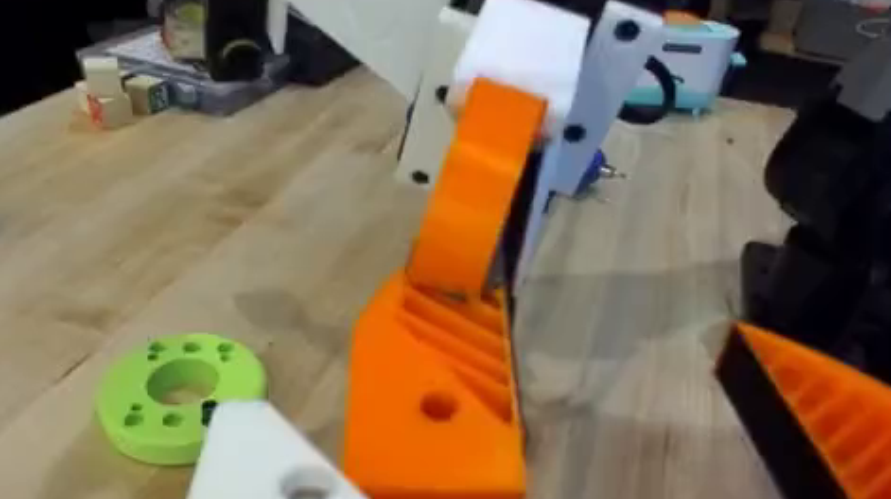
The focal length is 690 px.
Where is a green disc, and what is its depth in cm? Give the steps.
Pixel: (192, 371)
Edges: (117, 448), (231, 340)
Apparent size = √((231 - 117)² + (448 - 340)²) = 157 px
Physical size ≈ 9.0 cm
Distance = focal length · physical size / apparent size = 690 · 9.0 / 157 = 39.6 cm
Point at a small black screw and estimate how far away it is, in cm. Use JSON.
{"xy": [625, 29], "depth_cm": 21.7}
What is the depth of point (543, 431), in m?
0.390
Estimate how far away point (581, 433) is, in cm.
39.1
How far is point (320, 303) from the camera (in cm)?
47.1
